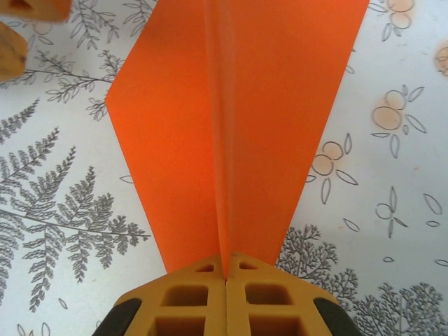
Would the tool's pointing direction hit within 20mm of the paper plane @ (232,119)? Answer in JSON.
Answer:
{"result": false}
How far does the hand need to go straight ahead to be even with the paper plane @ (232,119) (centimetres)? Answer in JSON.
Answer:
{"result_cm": 4.9}
